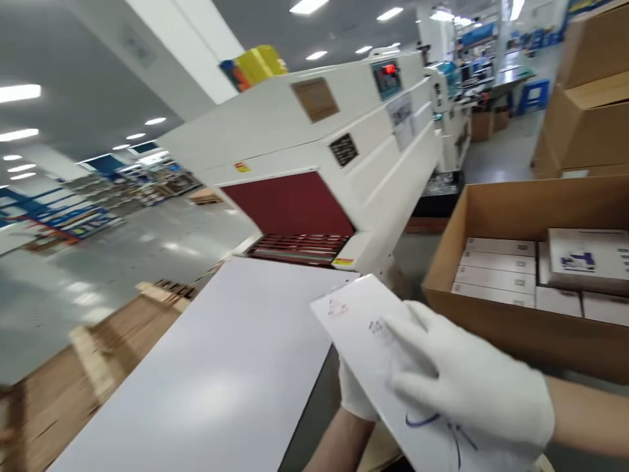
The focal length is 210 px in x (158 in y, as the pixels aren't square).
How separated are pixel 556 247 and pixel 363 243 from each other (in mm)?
719

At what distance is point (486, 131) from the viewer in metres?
2.191

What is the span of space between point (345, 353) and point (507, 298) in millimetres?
762

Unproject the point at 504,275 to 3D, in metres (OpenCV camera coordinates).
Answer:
(0.756, 0.214, 0.656)

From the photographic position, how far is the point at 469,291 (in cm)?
69.3

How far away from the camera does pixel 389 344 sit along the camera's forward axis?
23.0 centimetres

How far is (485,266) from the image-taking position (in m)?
0.725

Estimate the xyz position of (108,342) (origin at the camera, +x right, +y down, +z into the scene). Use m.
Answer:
(-1.657, 1.197, 2.239)

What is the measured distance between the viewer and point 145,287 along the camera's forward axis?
2510 millimetres

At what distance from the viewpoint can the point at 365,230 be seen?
0.668 m

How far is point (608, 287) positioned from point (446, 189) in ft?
3.711

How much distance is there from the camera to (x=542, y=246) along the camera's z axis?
0.656m

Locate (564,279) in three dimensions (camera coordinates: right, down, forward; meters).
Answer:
(0.829, 0.198, 0.494)

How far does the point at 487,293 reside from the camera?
2.131 feet

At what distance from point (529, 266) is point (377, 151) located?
0.848 metres

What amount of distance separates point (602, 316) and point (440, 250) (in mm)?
546

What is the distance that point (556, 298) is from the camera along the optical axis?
0.517 metres
